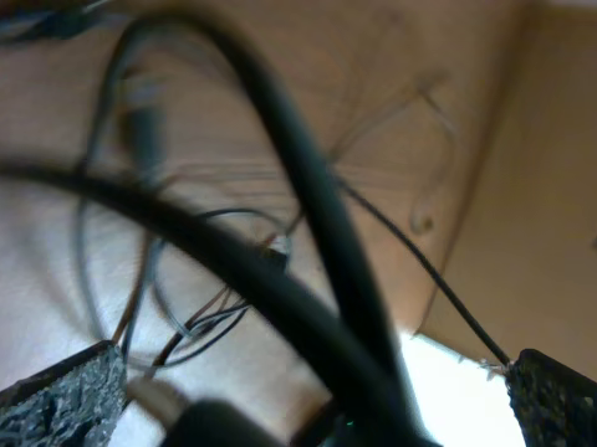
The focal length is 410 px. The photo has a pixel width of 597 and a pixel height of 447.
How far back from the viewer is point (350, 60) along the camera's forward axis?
0.298 meters

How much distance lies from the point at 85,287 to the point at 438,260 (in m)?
0.789

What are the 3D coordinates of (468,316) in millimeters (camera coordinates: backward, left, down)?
(-978, -424, 231)

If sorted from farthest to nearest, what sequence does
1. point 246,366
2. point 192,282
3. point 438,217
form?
1. point 438,217
2. point 246,366
3. point 192,282

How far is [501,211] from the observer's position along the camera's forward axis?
91.7 cm

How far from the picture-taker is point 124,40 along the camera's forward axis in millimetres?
162

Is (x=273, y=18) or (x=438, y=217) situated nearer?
(x=273, y=18)

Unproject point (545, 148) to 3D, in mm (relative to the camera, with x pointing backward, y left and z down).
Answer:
(-854, -547, -167)

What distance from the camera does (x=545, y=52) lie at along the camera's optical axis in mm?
840

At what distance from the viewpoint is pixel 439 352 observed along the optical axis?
3.355ft

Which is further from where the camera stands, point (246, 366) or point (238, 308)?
point (246, 366)

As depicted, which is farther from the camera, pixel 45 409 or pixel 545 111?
pixel 545 111

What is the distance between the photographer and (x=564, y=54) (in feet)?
2.690

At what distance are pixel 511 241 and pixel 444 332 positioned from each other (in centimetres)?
28.8

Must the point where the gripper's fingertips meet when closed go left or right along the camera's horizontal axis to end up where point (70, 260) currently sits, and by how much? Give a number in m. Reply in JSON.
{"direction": "left", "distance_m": 0.101}

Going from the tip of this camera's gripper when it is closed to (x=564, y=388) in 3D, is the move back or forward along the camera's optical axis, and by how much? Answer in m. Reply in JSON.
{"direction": "back", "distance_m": 0.021}

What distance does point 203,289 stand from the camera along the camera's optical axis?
0.253m

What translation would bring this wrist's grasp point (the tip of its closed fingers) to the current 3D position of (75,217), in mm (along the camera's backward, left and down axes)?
(-76, 97, -36)

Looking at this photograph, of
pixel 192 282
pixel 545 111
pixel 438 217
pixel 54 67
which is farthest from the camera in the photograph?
pixel 545 111

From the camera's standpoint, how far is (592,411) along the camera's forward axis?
0.066 metres

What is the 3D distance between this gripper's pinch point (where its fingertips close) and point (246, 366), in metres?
0.254

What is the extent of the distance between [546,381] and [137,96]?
17.5cm

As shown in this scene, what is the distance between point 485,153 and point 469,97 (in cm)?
32.4

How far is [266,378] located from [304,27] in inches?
11.35

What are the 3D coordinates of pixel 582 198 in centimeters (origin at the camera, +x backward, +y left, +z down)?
(-82.3, -61.2, -5.5)

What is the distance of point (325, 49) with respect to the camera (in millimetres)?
268

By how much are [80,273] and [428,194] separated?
52.2 centimetres
